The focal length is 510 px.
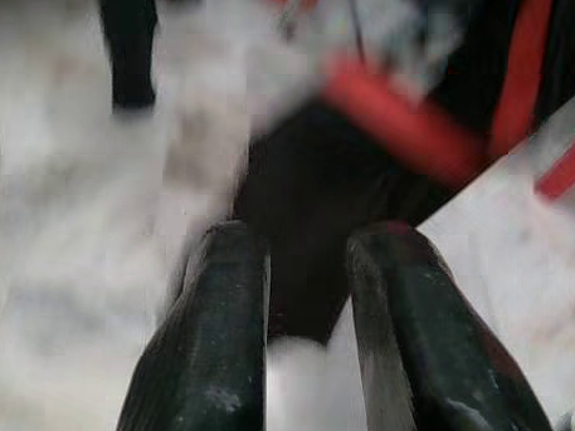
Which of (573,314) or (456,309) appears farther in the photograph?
(573,314)

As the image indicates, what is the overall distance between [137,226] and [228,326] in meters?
0.968

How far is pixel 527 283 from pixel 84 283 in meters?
0.837

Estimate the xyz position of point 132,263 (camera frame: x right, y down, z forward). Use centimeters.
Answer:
(-29.0, 9.0, 93.8)

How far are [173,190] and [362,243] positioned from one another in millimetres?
999

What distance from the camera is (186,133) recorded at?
1158 millimetres

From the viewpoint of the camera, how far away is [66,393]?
79.5 cm

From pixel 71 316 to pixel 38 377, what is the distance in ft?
0.366

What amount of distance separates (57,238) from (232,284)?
98.6 centimetres

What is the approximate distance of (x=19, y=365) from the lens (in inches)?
31.97

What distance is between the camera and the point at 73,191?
1026 millimetres

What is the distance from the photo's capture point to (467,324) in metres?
0.064

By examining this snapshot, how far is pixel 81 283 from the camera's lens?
0.905m

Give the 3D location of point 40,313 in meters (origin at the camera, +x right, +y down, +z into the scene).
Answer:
(-0.430, 0.171, 0.865)

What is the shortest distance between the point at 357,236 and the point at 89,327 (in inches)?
34.22

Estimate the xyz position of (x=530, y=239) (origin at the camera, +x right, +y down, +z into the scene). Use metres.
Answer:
(0.500, 0.049, 1.059)

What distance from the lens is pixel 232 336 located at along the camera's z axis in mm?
61

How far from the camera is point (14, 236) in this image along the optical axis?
949 millimetres

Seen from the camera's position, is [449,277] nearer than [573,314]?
Yes

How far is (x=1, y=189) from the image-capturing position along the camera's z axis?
1.015 meters
